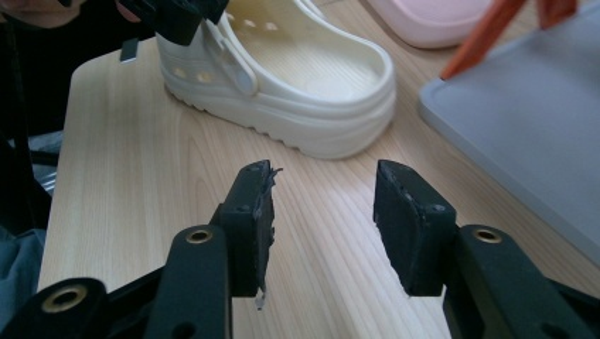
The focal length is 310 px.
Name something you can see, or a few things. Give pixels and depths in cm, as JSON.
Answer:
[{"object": "white box", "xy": [524, 120], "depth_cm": 21.9}]

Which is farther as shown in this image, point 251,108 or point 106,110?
point 106,110

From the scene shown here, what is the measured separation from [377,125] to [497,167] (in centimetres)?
8.3

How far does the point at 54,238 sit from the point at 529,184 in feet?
1.110

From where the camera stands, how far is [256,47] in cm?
28.7

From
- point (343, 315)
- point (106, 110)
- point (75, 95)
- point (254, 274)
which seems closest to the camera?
point (254, 274)

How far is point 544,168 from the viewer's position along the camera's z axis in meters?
0.193

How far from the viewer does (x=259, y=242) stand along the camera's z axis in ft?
0.250

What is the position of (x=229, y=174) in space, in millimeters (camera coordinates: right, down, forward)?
(-55, 4, 243)

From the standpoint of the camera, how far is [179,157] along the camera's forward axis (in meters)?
0.263

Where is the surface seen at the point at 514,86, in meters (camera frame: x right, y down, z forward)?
(0.168, -0.064, 0.238)

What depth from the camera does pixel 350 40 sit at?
0.232 m

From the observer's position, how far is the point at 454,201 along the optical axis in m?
0.199

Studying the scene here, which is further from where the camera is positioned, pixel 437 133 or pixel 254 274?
pixel 437 133

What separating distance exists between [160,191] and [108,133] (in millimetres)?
107

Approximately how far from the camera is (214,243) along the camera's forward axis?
0.067 meters

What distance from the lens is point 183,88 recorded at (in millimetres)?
283

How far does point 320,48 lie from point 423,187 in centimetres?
20.3
